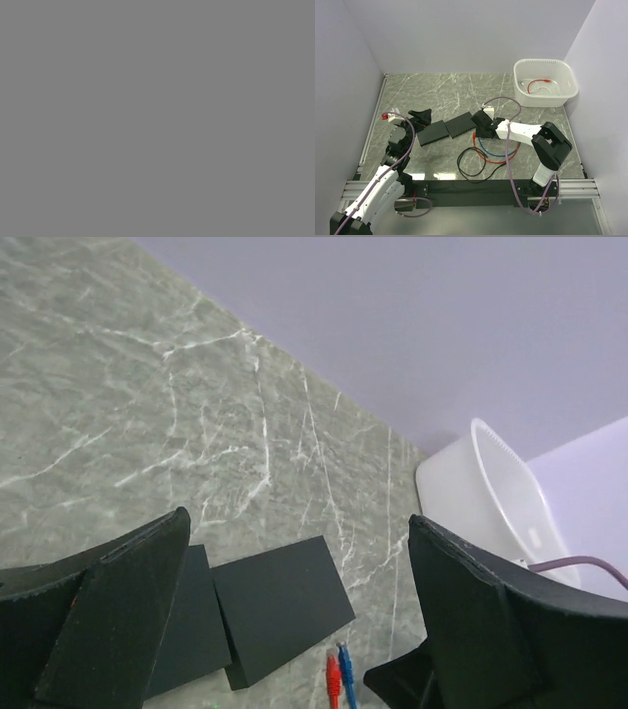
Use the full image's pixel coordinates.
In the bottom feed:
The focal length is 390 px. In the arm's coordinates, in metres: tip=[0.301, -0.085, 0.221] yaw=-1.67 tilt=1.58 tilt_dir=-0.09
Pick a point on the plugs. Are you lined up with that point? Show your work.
Plugs: pixel (338, 678)
Going straight down, the gripper lands at: (97, 639)
Error right in the image ≈ 0.234 m
Error up in the image ≈ 0.013 m (measured in the arm's xy plane; from this camera angle, the point appears below the landing spot)
Image right, in the arm's axes = (cos(yaw), sin(yaw)) = (cos(-1.67), sin(-1.67)) = (-0.099, -0.995)
Image up, in the arm's axes = (-sin(yaw), cos(yaw)) = (0.995, -0.099)
Move = error right * image right + error up * image up = 0.234 * (-0.099, -0.995) + 0.013 * (0.995, -0.099) = (-0.010, -0.234) m
Goal = tip + move = (0.301, -0.085) + (-0.010, -0.234) = (0.291, -0.319) m
Distance to move = sqrt((-0.010)^2 + (-0.234)^2) = 0.234 m
Lined up (within 0.02 m)? 0.234 >= 0.02, so no
